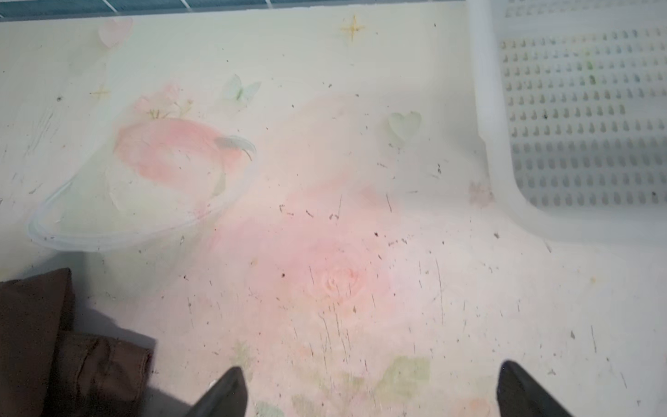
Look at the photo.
Depth estimate for the spot at x=152, y=335, please. A rough figure will do. Tell me briefly. 32cm.
distance from camera to the spot at x=627, y=138? A rough figure will do. Tell me briefly. About 25cm from the camera.
how far is it the spot at x=523, y=103 to the spot at x=74, y=100
A rough figure will do. Tell me briefly. Close to 54cm.
Which is further into the scene, the spot at x=122, y=264 or the spot at x=173, y=9? Tell me briefly. The spot at x=173, y=9, by depth.
How far is the spot at x=74, y=100 from me, looking through this camera? A rough figure will do. Answer in a sentence. I'd estimate 43cm.
Depth estimate for the spot at x=227, y=308, please. A rough figure will do. Answer in a sentence. The depth is 31cm.
For this image, determine the depth of the spot at x=523, y=103. A rough figure will do. Answer in a sentence. It's roughly 28cm from the lens.
what is distance between the spot at x=173, y=9 and the spot at x=122, y=264
A rough figure will do. Tell me briefly. Close to 33cm.
